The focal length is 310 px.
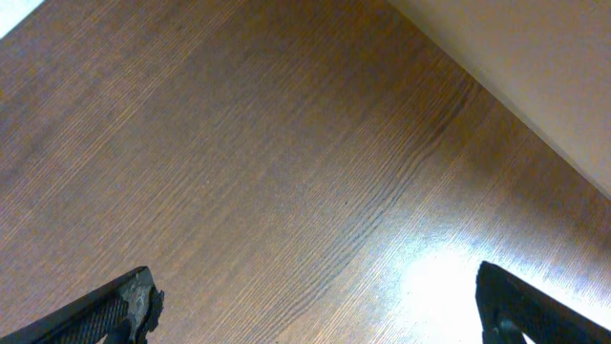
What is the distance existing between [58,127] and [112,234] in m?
0.12

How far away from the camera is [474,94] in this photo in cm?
37.1

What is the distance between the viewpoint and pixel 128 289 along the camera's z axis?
0.08 meters

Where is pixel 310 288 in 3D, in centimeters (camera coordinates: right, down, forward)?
(0.8, 12.3, 32.4)

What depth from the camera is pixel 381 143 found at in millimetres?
351

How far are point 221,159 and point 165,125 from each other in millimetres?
68

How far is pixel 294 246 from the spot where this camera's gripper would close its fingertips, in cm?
23.6

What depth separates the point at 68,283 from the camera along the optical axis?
297 millimetres

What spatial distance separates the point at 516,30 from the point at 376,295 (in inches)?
11.96

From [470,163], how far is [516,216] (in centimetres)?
8.3

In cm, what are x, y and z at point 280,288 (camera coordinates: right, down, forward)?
(-2.3, 12.1, 32.0)

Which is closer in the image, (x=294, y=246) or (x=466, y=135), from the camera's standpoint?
(x=294, y=246)

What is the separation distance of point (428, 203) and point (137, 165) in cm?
31.5

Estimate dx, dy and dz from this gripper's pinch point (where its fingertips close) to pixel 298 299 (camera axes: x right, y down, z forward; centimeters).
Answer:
(-0.4, 9.9, 22.7)

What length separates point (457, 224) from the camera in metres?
0.35

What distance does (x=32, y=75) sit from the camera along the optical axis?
0.31m

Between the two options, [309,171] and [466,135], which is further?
[466,135]

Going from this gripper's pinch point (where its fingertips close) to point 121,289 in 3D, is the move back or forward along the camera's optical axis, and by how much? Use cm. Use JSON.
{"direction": "back", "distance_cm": 1.9}

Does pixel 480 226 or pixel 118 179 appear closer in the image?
pixel 118 179

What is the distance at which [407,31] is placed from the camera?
0.37 m

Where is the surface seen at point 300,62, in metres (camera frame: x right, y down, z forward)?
(-0.003, -0.122, 0.349)

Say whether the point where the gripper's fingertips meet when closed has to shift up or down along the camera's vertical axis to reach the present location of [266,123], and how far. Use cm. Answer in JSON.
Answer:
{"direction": "up", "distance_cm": 8.6}

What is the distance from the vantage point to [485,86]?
0.37m

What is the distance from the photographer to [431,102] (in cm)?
36.4

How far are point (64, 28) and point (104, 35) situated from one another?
4.0 centimetres
